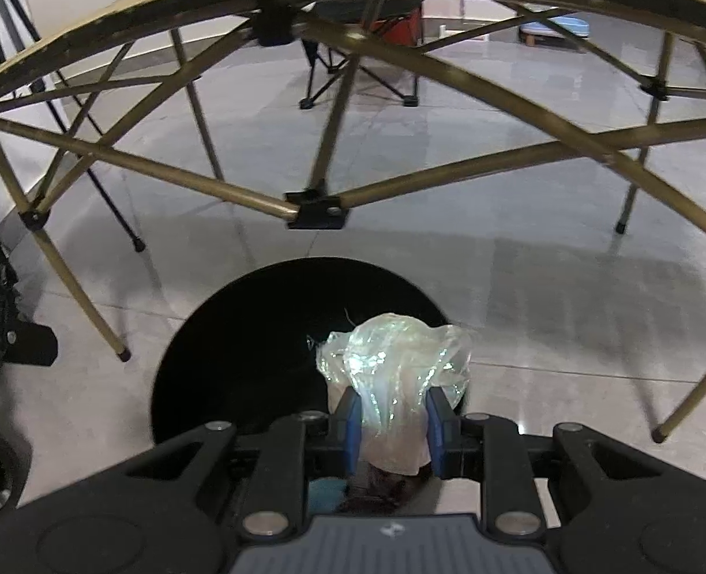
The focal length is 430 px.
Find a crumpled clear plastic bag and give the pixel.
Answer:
(393, 359)

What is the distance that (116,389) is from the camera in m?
0.610

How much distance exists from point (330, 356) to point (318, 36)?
0.573ft

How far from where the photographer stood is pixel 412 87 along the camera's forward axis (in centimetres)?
121.2

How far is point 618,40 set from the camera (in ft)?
5.627

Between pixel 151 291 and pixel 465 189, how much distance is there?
0.642m

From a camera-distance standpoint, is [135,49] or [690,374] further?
[135,49]

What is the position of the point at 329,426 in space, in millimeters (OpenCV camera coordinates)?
(-6, 34, 102)

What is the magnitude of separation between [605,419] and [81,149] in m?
0.666

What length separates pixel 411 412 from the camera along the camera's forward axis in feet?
0.430

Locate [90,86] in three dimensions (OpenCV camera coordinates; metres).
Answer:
(-0.378, -0.281, 0.476)

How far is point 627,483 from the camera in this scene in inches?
2.23

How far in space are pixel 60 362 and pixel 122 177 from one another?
637mm

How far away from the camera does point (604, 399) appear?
49.2 centimetres

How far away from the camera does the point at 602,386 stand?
19.93 inches

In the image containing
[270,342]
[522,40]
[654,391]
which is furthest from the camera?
[522,40]

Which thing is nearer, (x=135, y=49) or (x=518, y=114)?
(x=518, y=114)

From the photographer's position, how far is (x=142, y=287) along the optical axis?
762 millimetres
